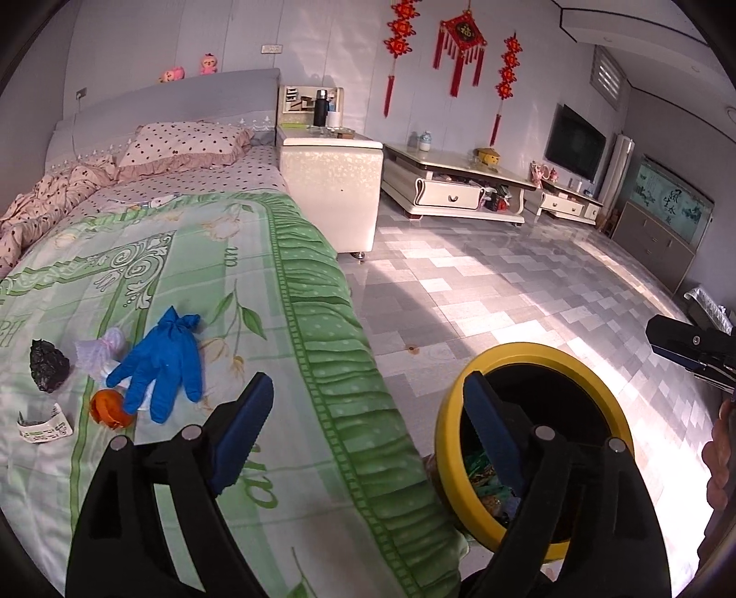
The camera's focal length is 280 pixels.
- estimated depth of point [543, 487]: 4.7 cm
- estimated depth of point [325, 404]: 26.1 cm
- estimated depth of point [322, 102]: 148.4 cm
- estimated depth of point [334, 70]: 165.4 cm
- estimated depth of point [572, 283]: 169.9 cm
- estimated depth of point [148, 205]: 74.0 cm
